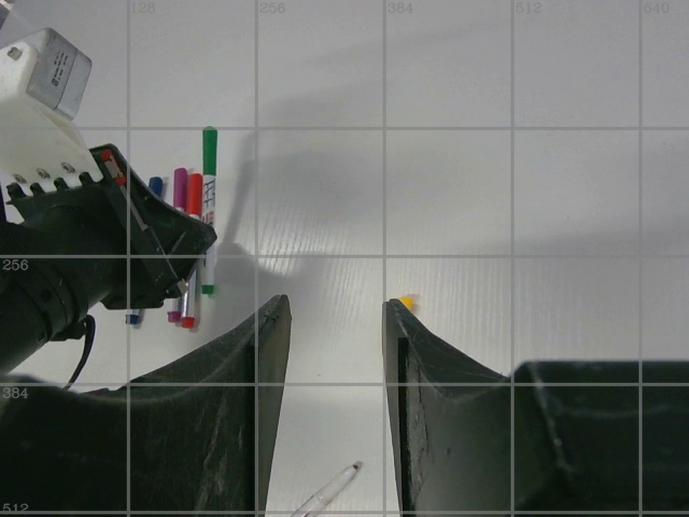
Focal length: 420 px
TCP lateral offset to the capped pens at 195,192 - left 6 inches
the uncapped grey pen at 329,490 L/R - left
